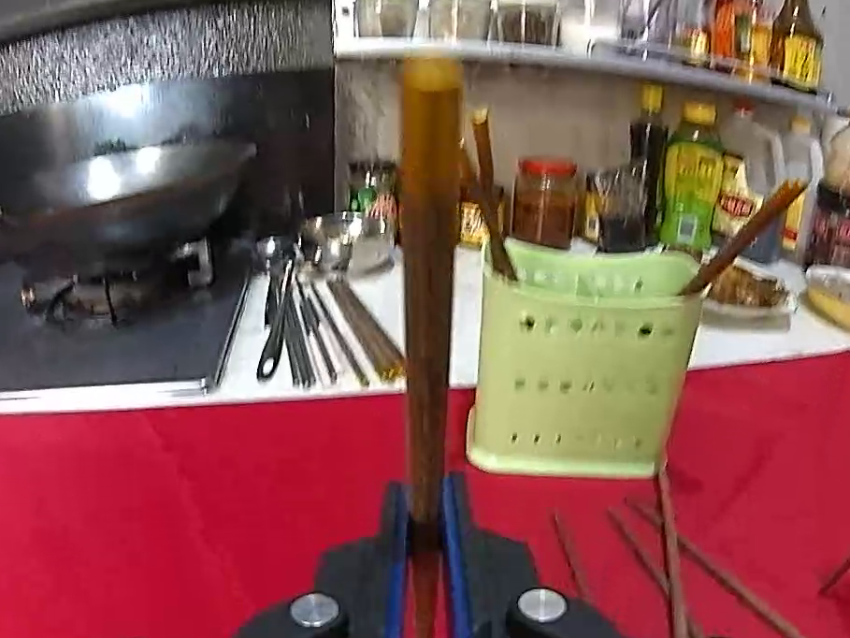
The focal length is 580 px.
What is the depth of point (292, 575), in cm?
29.5
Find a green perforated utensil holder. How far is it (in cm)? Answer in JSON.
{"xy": [587, 342], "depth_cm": 33.2}
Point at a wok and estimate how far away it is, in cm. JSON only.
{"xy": [120, 203], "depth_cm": 44.8}
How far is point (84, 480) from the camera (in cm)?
34.9
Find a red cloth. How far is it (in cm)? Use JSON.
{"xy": [0, 549], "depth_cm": 28.1}
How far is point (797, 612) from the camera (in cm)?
25.4
